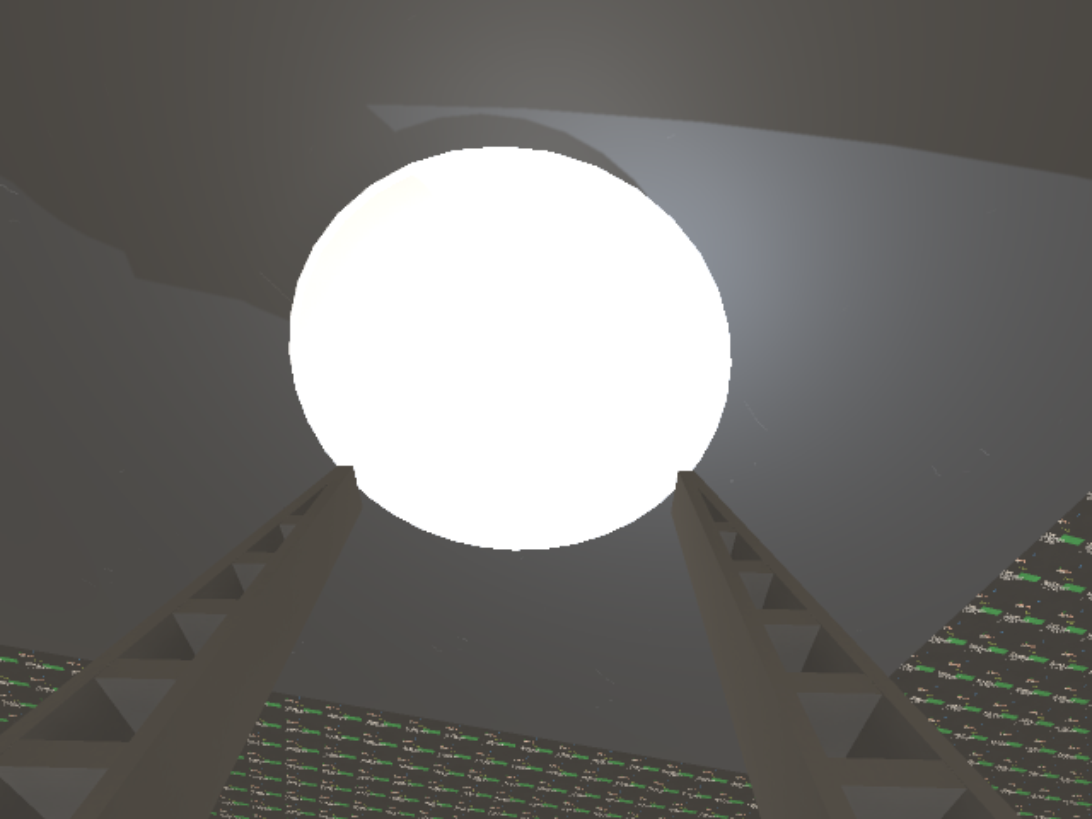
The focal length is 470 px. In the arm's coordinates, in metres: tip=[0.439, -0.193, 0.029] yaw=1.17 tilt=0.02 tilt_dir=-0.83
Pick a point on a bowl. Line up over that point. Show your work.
Bowl: pixel (509, 348)
Going straight down, the gripper lands at: (533, 349)
Error right in the picture: about -0.012 m
Error up in the picture: about 0.000 m
Picture right, in the arm's axes = (cos(yaw), sin(yaw)) = (cos(1.17), sin(1.17)) = (0.390, 0.921)
Picture up, in the arm's axes = (-sin(yaw), cos(yaw)) = (-0.921, 0.390)
Move = error right * picture right + error up * picture up = -0.012 * (0.390, 0.921) + 0.000 * (-0.921, 0.390) = (-0.005, -0.011) m
Target = tip + move = (0.439, -0.193) + (-0.005, -0.011) = (0.434, -0.204) m
Distance to move = sqrt((-0.005)^2 + (-0.011)^2) = 0.012 m
Lined up to begin with (within 0.02 m)? 0.012 < 0.02, so yes
